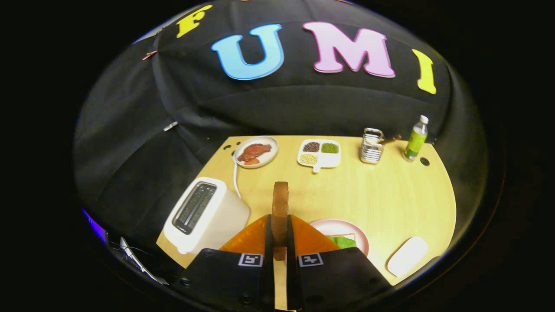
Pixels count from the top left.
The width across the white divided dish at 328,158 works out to 16 cm.
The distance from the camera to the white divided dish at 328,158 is 49 cm.
